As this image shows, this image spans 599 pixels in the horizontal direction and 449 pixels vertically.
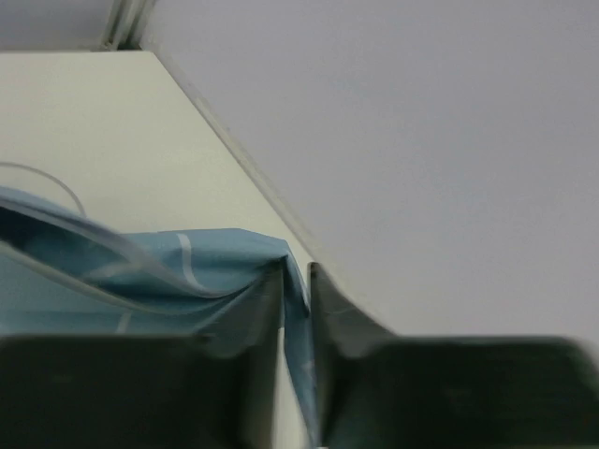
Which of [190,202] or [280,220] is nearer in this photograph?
[190,202]

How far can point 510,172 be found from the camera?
1.105 feet

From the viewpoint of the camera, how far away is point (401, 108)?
1.199 ft

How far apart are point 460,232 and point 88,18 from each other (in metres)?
0.522

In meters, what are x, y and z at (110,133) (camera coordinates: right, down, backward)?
(-0.205, -0.101, -0.395)

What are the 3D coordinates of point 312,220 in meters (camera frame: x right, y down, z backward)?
(0.016, -0.007, -0.476)

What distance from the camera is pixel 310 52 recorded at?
0.392 metres

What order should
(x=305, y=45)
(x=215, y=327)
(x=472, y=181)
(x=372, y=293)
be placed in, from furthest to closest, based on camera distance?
(x=372, y=293), (x=305, y=45), (x=472, y=181), (x=215, y=327)

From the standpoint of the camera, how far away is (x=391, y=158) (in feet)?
1.281

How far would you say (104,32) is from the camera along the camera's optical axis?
0.490 meters

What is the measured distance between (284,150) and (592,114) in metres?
0.305

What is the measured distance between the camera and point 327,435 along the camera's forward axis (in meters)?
0.076

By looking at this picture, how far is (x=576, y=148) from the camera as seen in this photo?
1.000 feet

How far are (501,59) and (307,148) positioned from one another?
0.702ft

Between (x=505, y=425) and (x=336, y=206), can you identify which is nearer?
(x=505, y=425)

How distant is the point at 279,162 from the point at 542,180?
28.6 centimetres

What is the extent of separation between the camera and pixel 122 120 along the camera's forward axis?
41.2 centimetres
